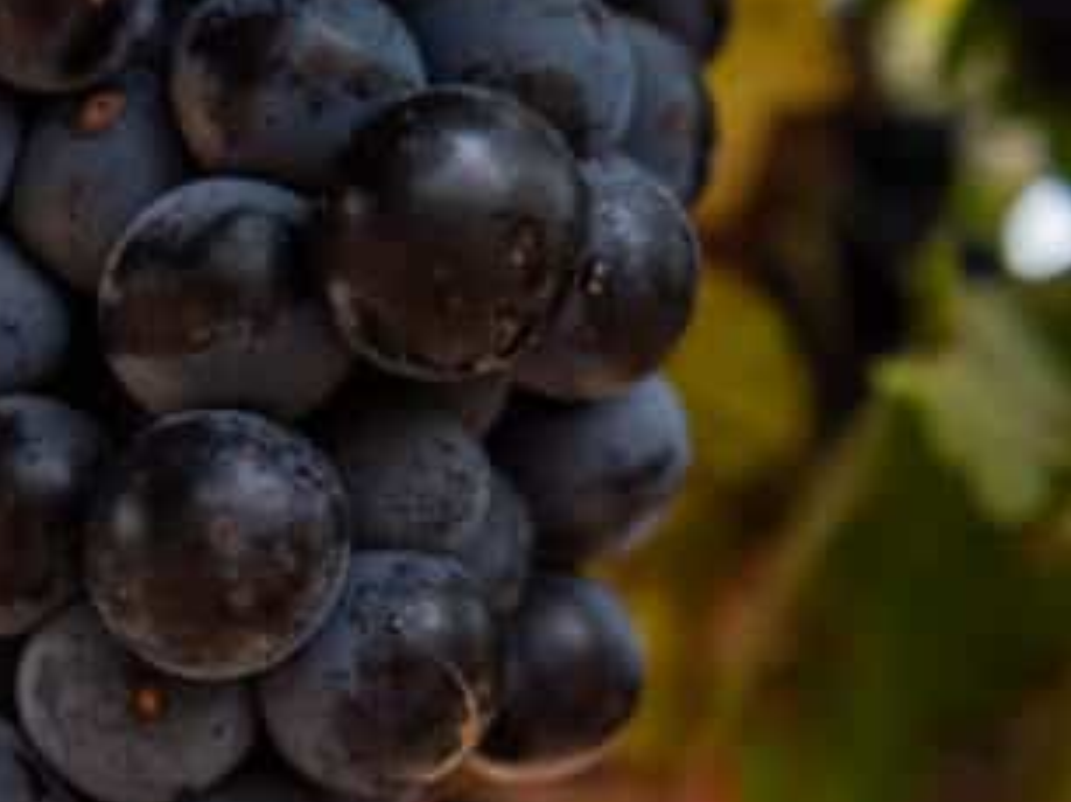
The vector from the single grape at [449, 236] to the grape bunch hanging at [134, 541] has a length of two centimetres.
